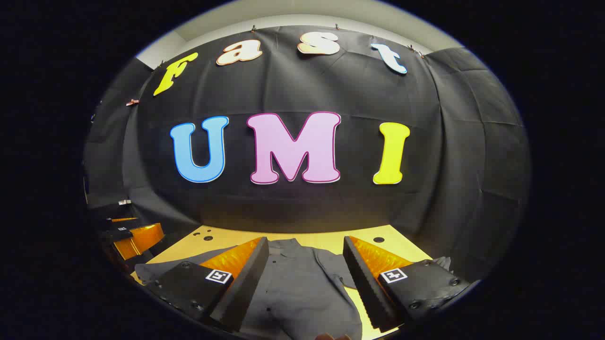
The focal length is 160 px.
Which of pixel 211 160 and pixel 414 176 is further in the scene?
pixel 414 176

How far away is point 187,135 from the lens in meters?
0.474

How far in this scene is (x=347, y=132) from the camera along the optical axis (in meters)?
0.564

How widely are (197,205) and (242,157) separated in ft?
1.219

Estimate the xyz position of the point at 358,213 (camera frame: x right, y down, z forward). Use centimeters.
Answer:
(25.1, 20.6, 64.5)

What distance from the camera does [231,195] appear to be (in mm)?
587

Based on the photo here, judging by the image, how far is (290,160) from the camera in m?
0.565

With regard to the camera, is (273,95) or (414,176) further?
(414,176)

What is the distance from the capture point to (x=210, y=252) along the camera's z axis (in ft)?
1.333

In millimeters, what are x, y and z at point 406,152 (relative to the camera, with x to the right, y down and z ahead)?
(488, -113, 592)

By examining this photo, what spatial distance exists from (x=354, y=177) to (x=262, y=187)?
1.240ft

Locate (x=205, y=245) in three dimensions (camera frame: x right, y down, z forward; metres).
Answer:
(-0.416, 0.348, 0.476)

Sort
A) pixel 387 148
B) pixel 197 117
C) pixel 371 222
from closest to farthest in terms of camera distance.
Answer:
pixel 197 117, pixel 387 148, pixel 371 222

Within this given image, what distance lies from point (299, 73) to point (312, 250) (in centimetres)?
78.3

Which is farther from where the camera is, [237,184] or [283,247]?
[237,184]

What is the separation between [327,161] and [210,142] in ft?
1.568

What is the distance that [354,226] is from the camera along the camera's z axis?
0.671m

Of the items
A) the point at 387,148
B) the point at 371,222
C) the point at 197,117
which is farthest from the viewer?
the point at 371,222

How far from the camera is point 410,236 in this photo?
66.0 cm

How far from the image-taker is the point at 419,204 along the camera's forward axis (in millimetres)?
630

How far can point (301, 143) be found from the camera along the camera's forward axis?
0.555m

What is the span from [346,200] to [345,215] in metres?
0.086

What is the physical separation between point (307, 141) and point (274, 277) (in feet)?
1.744
